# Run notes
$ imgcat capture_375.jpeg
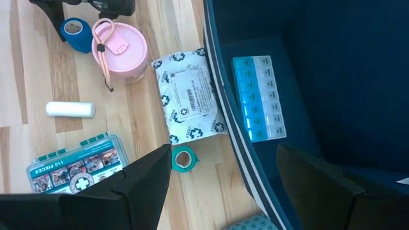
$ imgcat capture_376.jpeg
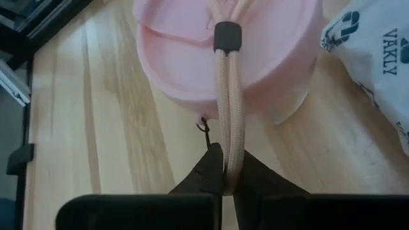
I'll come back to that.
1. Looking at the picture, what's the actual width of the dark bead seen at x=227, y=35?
Just about 1.2cm.
